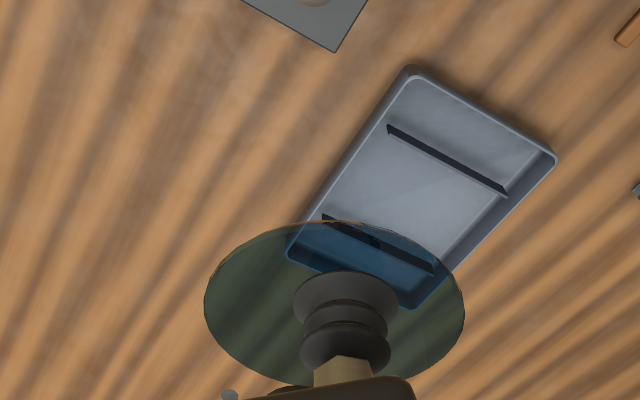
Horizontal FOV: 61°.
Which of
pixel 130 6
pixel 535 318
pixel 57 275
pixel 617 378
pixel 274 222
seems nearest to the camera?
pixel 130 6

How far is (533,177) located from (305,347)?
0.426 metres

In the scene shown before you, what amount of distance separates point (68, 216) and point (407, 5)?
1.236ft

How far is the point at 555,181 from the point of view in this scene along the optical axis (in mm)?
518

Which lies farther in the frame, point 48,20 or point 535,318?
point 535,318

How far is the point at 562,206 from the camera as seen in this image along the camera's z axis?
0.535 m

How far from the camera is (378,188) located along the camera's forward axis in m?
0.518

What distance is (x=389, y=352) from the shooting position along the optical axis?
11.7 centimetres

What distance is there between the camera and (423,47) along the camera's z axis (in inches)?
17.44

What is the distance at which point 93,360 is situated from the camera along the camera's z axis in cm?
66.4

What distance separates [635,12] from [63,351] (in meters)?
0.685

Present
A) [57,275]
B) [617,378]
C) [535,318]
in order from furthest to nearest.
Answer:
[617,378] > [535,318] > [57,275]

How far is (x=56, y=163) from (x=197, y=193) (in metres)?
0.131

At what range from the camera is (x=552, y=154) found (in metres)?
0.467

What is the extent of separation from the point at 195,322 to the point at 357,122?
0.310 metres

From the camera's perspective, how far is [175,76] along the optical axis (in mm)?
456

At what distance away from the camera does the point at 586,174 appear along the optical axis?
514mm

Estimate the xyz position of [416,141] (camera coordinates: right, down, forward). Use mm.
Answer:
(84, -51, 471)

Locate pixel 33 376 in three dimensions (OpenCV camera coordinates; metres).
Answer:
(-0.358, 0.221, 0.680)

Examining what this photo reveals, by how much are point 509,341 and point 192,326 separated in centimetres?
37.5

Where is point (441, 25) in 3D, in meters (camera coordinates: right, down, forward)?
(0.097, -0.139, 0.433)

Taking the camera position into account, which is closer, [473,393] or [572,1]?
[572,1]
